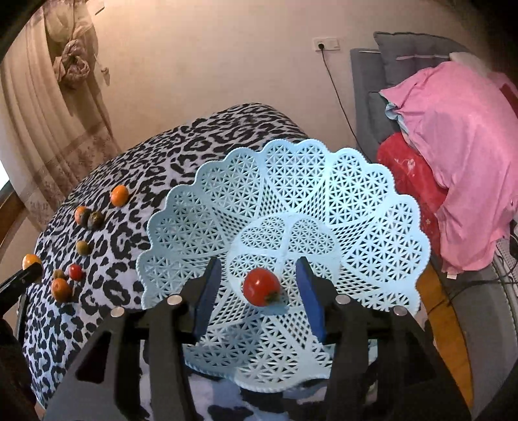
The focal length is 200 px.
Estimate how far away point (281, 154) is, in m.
0.213
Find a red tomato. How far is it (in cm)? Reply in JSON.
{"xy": [261, 287], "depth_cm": 12.9}
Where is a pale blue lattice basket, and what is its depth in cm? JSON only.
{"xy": [272, 206], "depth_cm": 21.7}
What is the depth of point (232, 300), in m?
0.150
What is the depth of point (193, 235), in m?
0.182
